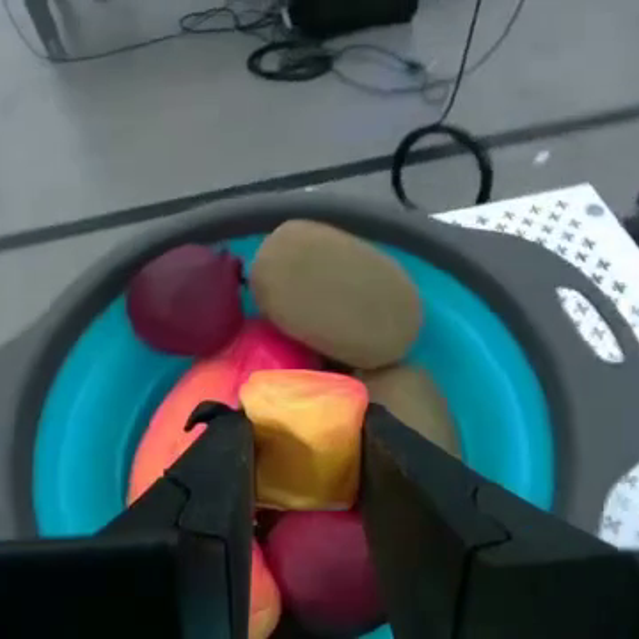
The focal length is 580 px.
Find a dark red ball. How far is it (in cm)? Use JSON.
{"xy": [183, 293], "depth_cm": 22.3}
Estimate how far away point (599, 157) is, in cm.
175.2
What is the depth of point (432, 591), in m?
0.072
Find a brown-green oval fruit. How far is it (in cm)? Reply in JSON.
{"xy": [332, 290], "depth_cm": 21.6}
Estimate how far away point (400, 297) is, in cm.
21.5
